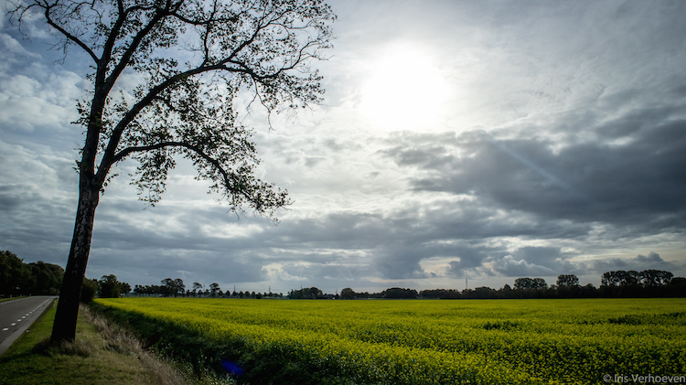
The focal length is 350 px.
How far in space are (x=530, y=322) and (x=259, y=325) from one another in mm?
17046

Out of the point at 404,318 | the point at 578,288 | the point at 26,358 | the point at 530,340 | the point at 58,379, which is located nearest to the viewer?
the point at 58,379

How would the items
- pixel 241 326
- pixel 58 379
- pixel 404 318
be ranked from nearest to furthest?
1. pixel 58 379
2. pixel 241 326
3. pixel 404 318

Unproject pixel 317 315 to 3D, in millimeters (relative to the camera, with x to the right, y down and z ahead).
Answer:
(-2068, 10079, 28406)

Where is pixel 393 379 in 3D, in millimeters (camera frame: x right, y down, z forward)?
(1301, 4805, 8852)

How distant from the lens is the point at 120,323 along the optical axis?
92.4 feet

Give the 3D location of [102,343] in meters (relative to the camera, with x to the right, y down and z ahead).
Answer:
(-10.57, 6.65, 15.21)

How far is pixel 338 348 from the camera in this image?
11.7 m

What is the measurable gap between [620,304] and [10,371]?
181 ft

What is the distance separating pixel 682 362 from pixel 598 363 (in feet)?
7.67

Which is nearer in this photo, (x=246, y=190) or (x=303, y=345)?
(x=303, y=345)

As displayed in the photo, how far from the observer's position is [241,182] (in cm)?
1524

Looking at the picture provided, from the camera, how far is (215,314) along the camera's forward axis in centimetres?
2975

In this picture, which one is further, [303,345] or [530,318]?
[530,318]

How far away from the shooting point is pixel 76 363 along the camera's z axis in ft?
34.0

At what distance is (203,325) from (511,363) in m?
15.7

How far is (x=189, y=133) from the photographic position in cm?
1496

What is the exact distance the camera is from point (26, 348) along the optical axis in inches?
482

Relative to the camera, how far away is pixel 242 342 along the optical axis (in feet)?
46.9

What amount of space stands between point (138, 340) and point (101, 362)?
1054 cm

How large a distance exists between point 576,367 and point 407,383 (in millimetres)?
5559

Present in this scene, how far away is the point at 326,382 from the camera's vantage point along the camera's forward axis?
9438mm

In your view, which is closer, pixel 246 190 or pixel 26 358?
pixel 26 358
